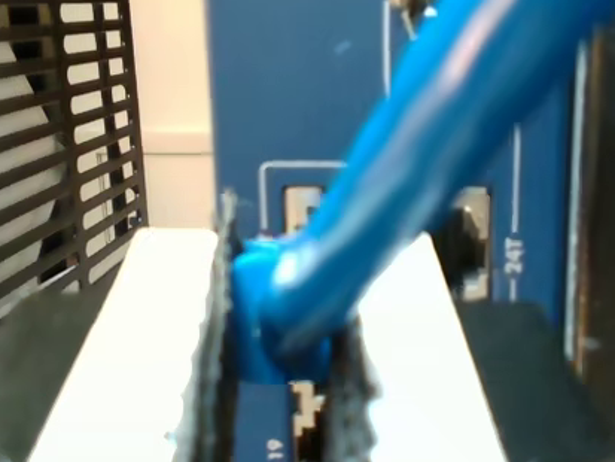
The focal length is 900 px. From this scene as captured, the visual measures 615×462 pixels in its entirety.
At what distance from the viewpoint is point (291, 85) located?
11.6 centimetres

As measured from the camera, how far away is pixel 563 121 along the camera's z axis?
11.2cm

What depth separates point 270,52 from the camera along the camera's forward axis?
0.378 feet

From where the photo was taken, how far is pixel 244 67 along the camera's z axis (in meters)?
0.116

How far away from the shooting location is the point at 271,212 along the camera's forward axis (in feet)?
0.395

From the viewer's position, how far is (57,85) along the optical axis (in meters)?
0.430

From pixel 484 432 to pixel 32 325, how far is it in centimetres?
4.5

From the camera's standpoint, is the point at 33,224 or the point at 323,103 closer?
the point at 323,103

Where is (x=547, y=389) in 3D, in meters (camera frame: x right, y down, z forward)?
(0.021, 0.014, 0.079)

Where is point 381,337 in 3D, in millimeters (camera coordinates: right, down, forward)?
(7, 10, 87)

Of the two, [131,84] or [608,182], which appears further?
[131,84]

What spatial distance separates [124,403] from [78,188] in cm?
38.9

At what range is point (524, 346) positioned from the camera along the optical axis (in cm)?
8.6

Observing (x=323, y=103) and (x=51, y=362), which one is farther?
(x=323, y=103)

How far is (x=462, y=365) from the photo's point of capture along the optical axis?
3.25 inches

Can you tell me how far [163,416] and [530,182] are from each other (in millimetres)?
60

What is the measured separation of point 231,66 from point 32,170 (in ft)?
1.017

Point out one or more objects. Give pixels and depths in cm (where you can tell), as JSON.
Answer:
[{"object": "bright-blue cable", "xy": [477, 70]}, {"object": "blue network switch", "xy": [297, 55], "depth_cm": 11.5}]
